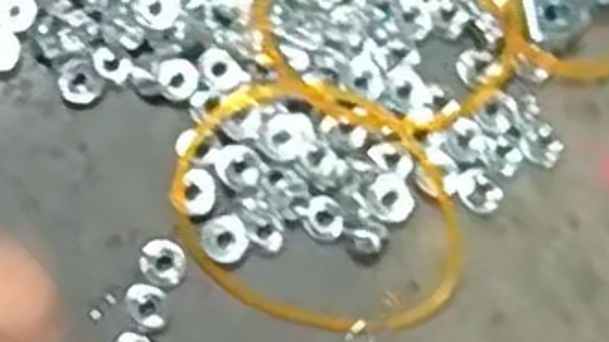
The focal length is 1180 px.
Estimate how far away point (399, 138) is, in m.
0.235
